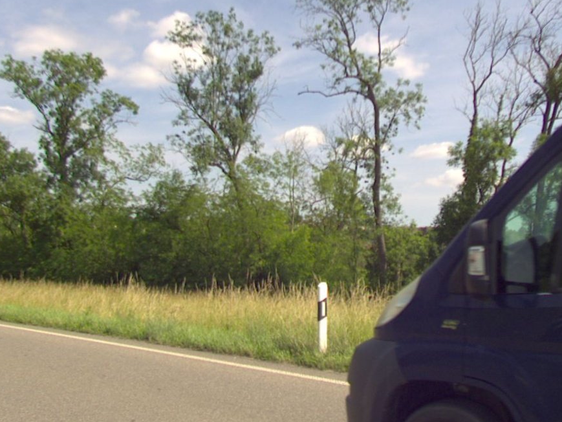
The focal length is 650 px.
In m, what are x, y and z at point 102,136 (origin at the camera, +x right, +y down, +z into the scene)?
(-15.14, -6.12, 55.45)

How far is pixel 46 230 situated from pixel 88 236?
5123 millimetres

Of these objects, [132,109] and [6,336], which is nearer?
[6,336]

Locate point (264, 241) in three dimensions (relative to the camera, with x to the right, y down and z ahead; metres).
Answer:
(-1.14, 1.94, 42.37)

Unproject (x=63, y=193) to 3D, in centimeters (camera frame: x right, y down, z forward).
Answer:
(-1814, -143, 5466)

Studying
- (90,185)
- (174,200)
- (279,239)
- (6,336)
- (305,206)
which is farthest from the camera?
(90,185)

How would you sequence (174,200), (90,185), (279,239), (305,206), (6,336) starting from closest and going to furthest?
(6,336), (279,239), (174,200), (305,206), (90,185)

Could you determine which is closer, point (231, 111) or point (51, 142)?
point (231, 111)

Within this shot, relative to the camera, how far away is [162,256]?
160ft

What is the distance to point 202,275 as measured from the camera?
143 ft

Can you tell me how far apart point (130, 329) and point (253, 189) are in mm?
31714

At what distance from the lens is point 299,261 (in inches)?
1635

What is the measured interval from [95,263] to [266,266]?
71.7 ft

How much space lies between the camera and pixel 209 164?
42.1m

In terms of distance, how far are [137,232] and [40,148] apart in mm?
22553

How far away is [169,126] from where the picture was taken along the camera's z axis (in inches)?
1644

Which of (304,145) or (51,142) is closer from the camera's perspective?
(304,145)

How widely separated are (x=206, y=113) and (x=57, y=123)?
21798mm

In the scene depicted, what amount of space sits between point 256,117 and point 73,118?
1858 cm

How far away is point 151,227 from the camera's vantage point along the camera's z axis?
145ft

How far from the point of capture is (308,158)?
52270mm

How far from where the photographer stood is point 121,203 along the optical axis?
48.4 meters

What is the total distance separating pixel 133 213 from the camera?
4800 centimetres
